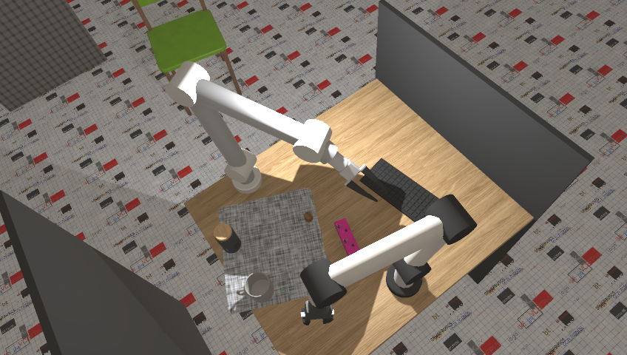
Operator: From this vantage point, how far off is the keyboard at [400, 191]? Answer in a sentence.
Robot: The camera sees the keyboard at [400, 191] at a depth of 1.58 metres.
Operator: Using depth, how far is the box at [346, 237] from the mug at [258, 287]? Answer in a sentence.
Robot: The Euclidean distance from the box at [346, 237] to the mug at [258, 287] measures 0.35 metres.
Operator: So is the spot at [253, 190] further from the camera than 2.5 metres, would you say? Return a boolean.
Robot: false
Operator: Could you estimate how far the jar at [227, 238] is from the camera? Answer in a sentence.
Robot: The camera is separated from the jar at [227, 238] by 1.43 metres.
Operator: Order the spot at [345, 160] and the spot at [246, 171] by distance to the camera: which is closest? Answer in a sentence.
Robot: From the camera's viewpoint, the closer of the spot at [345, 160] and the spot at [246, 171] is the spot at [345, 160].
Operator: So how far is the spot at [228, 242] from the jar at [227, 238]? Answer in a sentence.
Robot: distance from the spot at [228, 242] to the jar at [227, 238] is roughly 0.02 metres
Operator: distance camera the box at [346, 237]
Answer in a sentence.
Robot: In this image, the depth of the box at [346, 237] is roughly 1.49 metres.
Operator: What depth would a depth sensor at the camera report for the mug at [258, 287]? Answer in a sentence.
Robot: The mug at [258, 287] is at a depth of 1.46 metres.
